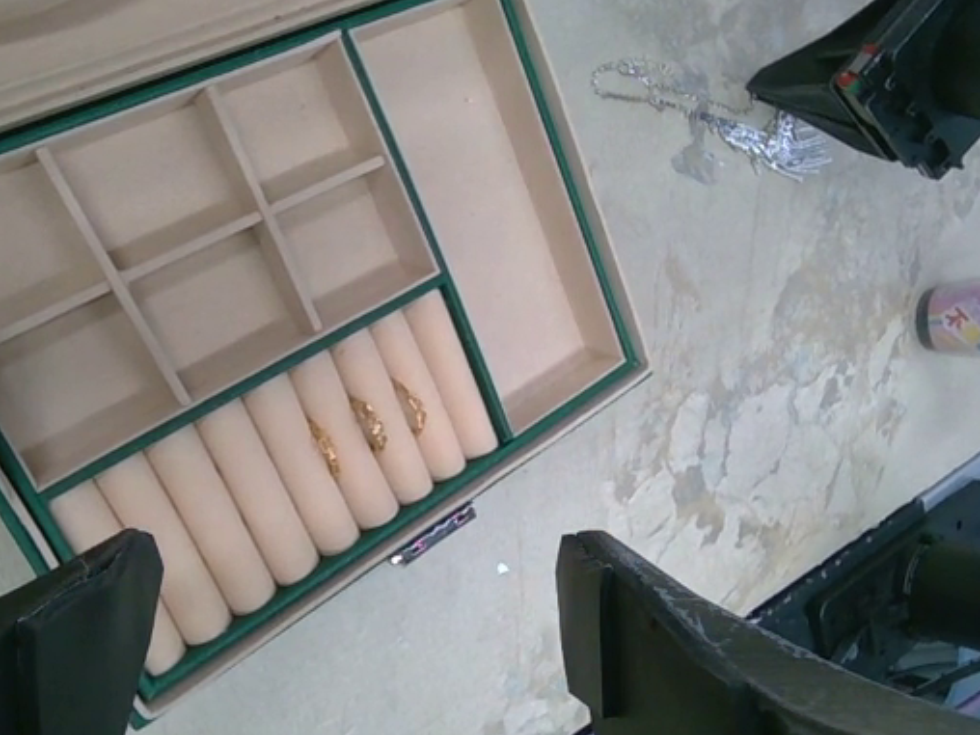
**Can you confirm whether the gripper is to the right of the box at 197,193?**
yes

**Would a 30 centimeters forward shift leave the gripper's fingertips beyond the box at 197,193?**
yes

